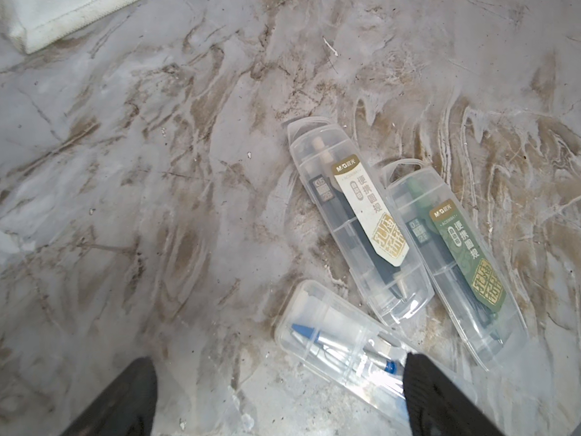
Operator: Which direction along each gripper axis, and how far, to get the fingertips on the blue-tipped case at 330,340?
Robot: You'd move 30 millimeters to the right, 86 millimeters down and 81 millimeters forward.
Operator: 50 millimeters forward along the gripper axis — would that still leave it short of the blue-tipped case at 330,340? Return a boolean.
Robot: true
